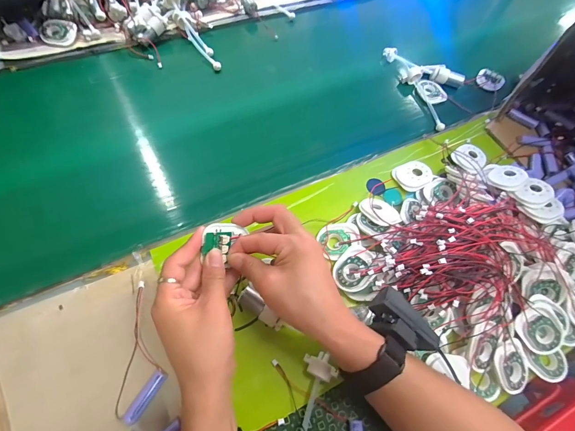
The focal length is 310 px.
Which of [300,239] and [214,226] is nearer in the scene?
[300,239]

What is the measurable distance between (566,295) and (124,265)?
1.794 feet

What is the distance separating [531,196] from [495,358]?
9.30 inches

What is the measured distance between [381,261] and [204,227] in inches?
8.29

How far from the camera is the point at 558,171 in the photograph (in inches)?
19.85

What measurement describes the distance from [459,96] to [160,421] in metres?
0.721

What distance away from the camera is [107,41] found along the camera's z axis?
57.4cm

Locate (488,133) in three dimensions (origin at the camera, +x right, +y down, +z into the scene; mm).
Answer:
(351, -142, 541)

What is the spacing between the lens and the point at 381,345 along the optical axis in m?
0.285

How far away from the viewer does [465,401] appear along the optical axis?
287 millimetres

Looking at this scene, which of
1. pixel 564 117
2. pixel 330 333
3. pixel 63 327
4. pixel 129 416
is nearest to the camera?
pixel 330 333

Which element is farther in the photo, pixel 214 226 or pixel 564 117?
pixel 564 117

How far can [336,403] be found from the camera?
0.343 m

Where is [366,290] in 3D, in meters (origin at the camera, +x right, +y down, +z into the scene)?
(0.096, 0.092, 0.382)

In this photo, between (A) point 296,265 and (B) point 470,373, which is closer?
(A) point 296,265

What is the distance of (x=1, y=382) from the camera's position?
1.047ft

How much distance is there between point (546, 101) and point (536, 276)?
0.379 m

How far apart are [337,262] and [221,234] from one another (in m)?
0.157

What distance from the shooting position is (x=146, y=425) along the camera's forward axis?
0.317 meters

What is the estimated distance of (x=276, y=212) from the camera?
0.327m

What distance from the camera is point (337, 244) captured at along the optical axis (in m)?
0.415

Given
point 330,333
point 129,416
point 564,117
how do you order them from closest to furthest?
1. point 330,333
2. point 129,416
3. point 564,117

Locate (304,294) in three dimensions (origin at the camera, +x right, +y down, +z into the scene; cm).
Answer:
(1.6, 7.1, 28.1)
